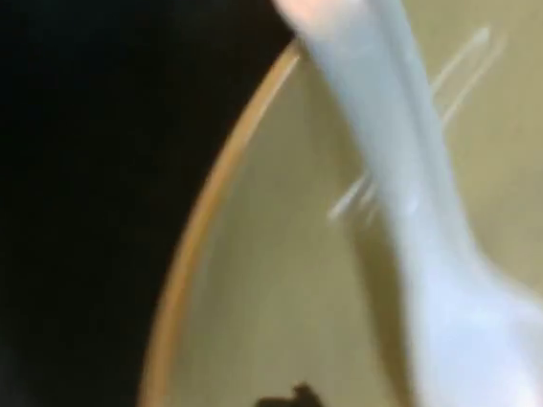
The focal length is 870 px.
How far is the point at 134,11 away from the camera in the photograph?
0.209 meters

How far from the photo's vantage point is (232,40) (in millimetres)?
215

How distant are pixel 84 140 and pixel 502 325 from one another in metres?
0.106

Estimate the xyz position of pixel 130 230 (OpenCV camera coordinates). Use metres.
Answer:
(-0.036, 0.007, 0.220)

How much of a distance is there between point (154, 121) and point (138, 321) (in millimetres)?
53

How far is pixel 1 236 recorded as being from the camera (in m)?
0.215

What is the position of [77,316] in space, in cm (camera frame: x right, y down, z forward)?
(-5.1, 3.0, 22.2)

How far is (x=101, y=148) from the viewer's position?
0.705ft

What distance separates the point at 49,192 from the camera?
0.215m

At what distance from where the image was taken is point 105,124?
214 mm

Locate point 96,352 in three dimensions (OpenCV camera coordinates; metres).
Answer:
(-0.046, 0.040, 0.225)

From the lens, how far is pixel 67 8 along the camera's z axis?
0.206m

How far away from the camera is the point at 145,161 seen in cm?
21.7

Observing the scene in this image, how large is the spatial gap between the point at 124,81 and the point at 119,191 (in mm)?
28

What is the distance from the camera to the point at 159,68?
0.213 m

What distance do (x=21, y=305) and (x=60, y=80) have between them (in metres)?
0.060
